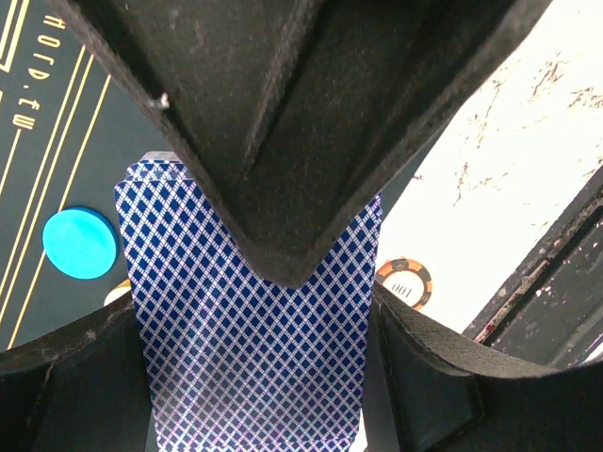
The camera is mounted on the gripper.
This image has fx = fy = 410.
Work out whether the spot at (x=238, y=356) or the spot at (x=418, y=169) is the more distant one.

spot at (x=418, y=169)

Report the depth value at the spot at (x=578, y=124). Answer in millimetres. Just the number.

249

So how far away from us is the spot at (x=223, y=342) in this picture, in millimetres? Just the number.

111

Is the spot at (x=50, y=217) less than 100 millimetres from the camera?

no

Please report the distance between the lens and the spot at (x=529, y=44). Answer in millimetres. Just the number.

234

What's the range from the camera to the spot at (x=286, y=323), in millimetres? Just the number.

111

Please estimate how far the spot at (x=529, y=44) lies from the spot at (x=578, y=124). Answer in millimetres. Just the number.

57

